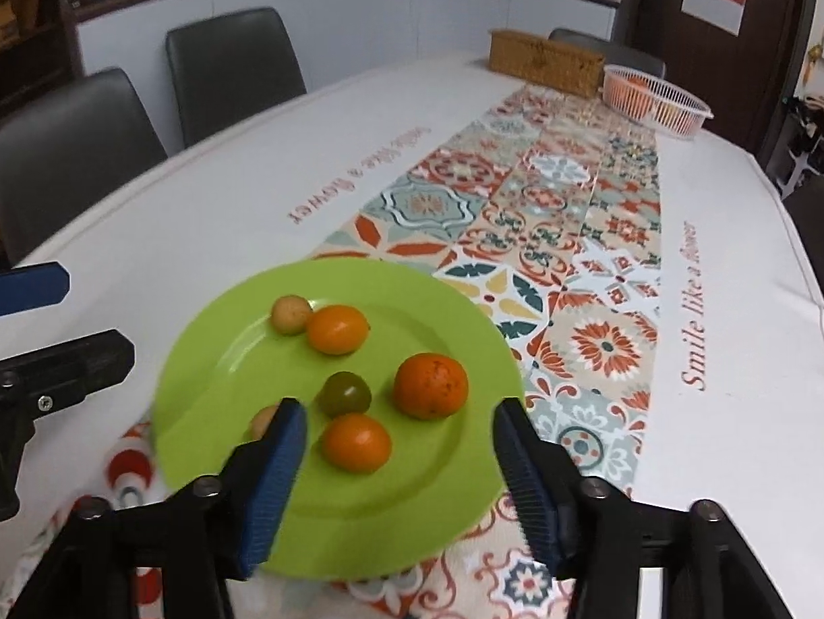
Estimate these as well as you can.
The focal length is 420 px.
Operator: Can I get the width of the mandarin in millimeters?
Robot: 42
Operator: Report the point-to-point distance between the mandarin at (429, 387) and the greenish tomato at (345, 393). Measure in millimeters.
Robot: 45
